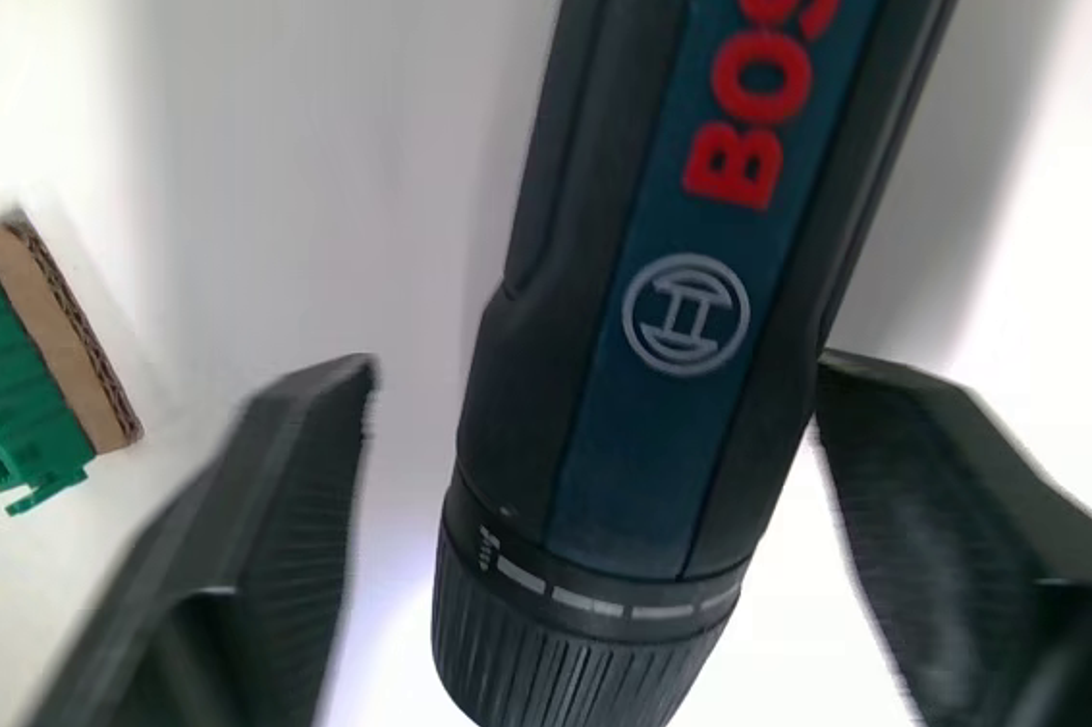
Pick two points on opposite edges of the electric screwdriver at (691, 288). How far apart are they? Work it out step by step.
True span ≈ 3.6 cm
Edge pixels: (514, 225), (825, 336)
Apparent span = √((825 - 514)² + (336 - 225)²) = 330 px
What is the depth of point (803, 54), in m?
0.07
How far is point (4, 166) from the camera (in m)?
0.15
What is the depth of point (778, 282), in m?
0.07
